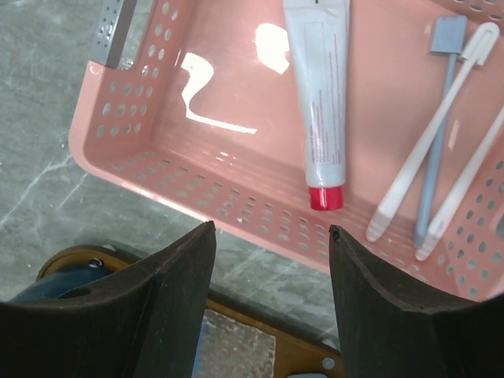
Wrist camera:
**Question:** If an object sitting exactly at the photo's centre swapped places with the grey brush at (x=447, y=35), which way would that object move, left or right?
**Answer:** right

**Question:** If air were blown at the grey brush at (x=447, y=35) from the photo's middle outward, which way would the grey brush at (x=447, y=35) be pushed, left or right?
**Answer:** right

